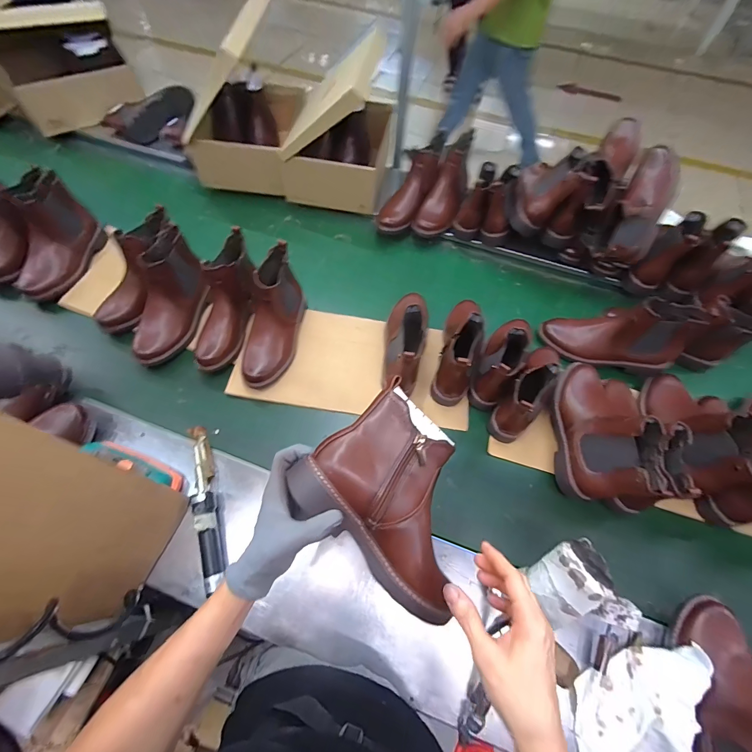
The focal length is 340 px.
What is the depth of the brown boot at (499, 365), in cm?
73.1
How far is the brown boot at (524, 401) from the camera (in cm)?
68.7
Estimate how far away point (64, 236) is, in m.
0.809
